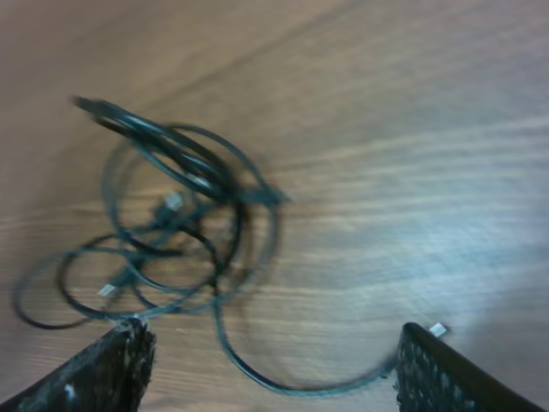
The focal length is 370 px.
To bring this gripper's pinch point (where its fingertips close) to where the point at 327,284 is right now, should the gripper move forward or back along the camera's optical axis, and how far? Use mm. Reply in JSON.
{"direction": "forward", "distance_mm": 140}

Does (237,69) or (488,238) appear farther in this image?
(237,69)

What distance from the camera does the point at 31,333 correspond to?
0.361 metres

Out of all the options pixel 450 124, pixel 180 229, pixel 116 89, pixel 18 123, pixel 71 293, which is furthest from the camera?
pixel 18 123

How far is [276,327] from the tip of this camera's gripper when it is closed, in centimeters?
15.6

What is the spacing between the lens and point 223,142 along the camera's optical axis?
0.299 meters

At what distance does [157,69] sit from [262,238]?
0.211 metres

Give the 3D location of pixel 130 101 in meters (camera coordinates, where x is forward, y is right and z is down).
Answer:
(0.367, -0.142, -0.103)

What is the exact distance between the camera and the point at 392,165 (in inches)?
9.11

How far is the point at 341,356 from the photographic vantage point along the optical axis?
8.71 inches

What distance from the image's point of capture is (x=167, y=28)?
36.6cm

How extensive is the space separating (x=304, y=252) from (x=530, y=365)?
0.134 metres

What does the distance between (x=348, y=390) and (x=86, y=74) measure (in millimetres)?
412

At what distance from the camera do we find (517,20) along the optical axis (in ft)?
0.706

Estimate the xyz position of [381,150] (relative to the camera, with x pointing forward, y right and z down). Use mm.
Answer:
(237, 69, -36)

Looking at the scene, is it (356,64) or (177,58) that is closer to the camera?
(356,64)

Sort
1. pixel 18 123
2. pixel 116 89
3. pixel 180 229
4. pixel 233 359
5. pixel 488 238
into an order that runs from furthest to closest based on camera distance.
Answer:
1. pixel 18 123
2. pixel 116 89
3. pixel 180 229
4. pixel 233 359
5. pixel 488 238

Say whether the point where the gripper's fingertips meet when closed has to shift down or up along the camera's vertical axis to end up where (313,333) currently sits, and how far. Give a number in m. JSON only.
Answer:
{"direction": "down", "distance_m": 0.045}

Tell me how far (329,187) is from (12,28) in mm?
560

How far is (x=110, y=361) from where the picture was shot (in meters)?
0.073

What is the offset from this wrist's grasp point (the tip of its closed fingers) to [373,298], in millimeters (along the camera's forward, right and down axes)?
(125, 58, 20)

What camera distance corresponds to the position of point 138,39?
384 millimetres

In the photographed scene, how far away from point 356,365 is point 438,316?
0.055 m

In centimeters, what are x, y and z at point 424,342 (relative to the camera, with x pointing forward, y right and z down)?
(8.0, 3.3, 3.0)

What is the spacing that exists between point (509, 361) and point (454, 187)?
9.4 centimetres

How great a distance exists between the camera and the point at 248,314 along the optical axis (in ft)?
0.840
